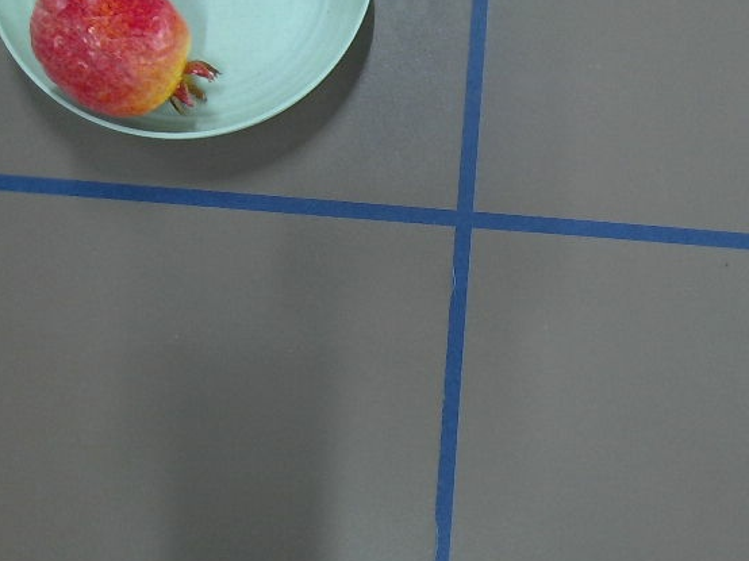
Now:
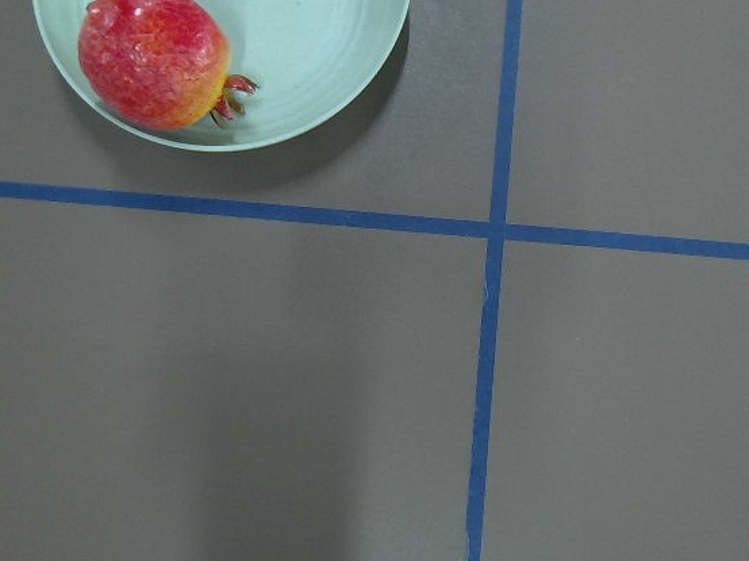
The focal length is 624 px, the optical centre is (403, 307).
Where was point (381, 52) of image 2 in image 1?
[345, 37]
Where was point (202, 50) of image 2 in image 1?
[158, 34]
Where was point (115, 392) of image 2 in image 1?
[76, 387]
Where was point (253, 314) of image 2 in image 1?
[218, 305]
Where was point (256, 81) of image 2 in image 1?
[217, 67]
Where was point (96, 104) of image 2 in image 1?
[51, 90]
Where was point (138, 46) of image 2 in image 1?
[91, 29]
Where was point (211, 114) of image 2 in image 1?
[171, 100]
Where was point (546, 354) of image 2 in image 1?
[515, 343]
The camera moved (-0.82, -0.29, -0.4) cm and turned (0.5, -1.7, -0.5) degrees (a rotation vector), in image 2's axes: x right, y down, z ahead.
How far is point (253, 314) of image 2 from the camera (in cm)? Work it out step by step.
In image 1: (218, 305)
Lens distortion: small
Corrected for the turn = (218, 305) rotated by (-0.5, 1.7, 0.5) degrees = (238, 309)
Disparity in x = 238 - 253 = -15 px
Pixels from centre = 238 - 403 = -165 px
Depth = (focal length * move right - pixels from centre * move ahead) / disparity = (624 * (-0.82) - (-165) * (-0.4)) / (-15) = (-511.68 - 66) / (-15) = -577.68 / (-15) = 38.5 cm
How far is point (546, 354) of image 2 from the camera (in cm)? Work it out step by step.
In image 1: (515, 343)
Lens distortion: small
Corrected for the turn = (515, 343) rotated by (-0.5, 1.7, 0.5) degrees = (534, 350)
Disparity in x = 534 - 546 = -12 px
Pixels from centre = 534 - 403 = 131 px
Depth = (focal length * move right - pixels from centre * move ahead) / disparity = (624 * (-0.82) - 131 * (-0.4)) / (-12) = (-511.68 - (-52.4)) / (-12) = -459.28 / (-12) = 38.3 cm
